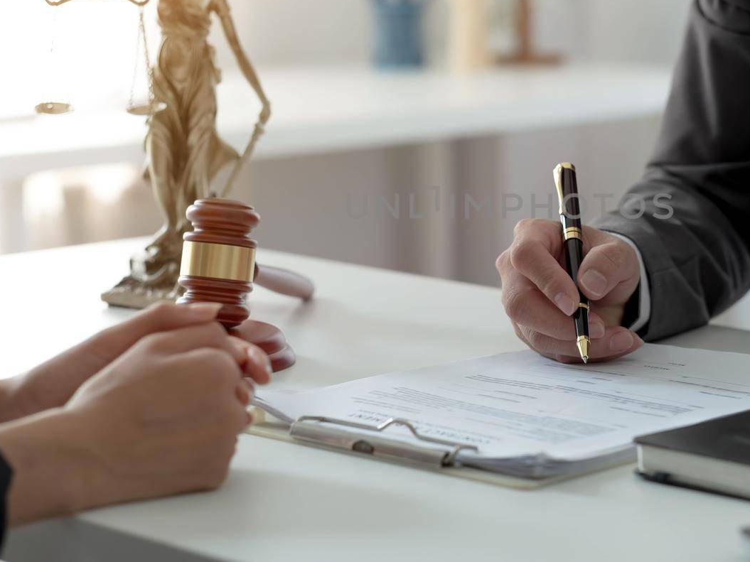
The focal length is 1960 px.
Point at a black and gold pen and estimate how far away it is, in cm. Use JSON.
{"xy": [573, 249], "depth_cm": 129.1}
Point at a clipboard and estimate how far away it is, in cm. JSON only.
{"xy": [390, 446], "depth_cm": 105.4}
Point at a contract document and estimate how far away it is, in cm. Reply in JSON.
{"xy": [544, 404], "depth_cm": 112.1}
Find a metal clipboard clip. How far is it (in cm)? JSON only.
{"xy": [370, 438], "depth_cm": 106.3}
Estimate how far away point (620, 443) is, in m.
1.047
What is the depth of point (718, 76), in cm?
162.2
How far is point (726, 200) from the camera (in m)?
1.568
